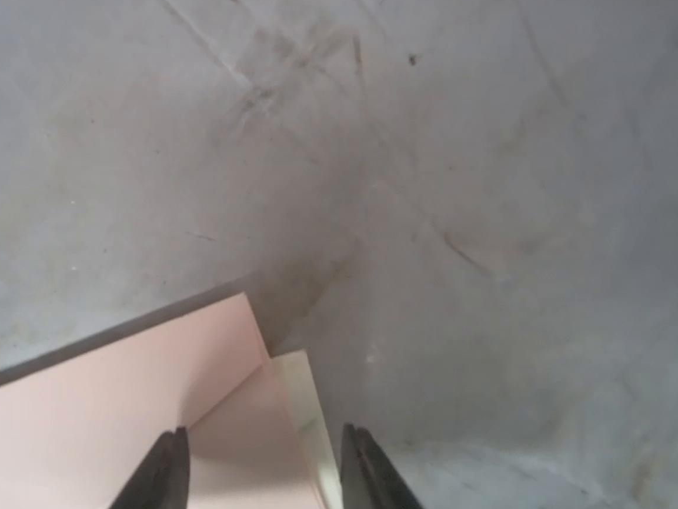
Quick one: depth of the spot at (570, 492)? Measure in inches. It's about 5.1 in away.
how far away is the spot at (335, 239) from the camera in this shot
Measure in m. Maybe 0.100 m.
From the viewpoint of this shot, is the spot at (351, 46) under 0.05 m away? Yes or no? no
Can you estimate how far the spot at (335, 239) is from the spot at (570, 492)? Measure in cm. It's about 9.5 cm.
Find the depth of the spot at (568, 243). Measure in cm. It's about 11.1 cm away.
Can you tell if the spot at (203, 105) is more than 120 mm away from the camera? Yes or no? no
